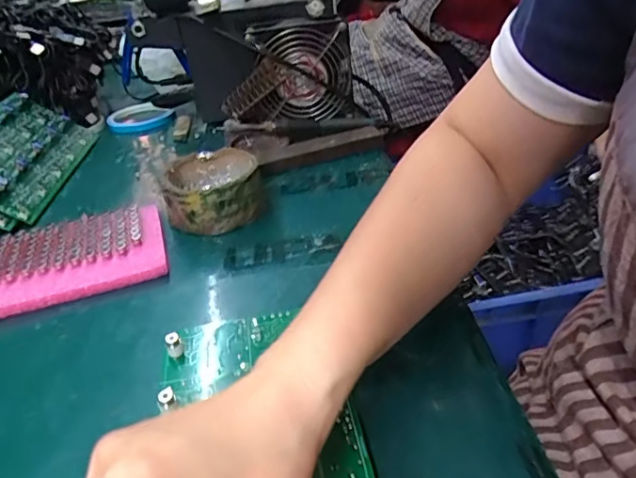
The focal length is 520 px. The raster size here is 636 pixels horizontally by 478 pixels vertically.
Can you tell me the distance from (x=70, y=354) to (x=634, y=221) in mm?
344

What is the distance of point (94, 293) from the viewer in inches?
15.98

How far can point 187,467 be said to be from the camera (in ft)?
0.589

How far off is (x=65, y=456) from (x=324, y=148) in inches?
15.05

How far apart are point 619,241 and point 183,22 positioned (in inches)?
20.74

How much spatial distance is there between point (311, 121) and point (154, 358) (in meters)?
0.360

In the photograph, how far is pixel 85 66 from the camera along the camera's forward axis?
714 mm

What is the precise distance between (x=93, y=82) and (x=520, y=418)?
66.0 cm

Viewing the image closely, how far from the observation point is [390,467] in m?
0.263

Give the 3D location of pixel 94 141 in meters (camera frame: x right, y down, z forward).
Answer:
(-0.286, -0.125, 0.670)

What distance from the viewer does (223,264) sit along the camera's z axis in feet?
1.389

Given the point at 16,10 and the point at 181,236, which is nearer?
the point at 181,236

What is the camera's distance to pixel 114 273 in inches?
16.14

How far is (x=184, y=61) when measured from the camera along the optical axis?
2.149ft

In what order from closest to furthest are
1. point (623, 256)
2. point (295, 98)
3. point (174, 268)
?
point (623, 256) → point (174, 268) → point (295, 98)

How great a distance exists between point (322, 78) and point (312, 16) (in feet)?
0.240

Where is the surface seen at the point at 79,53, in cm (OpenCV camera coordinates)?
(-31.6, -24.7, 69.3)

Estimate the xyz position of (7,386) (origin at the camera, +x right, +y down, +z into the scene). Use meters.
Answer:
(-0.200, 0.095, 0.336)

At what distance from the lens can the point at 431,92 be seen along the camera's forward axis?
3.757 feet

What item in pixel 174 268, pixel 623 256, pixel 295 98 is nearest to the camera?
pixel 623 256

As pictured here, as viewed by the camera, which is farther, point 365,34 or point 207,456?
point 365,34

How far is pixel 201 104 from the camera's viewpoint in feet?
2.192

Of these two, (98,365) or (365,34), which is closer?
(98,365)
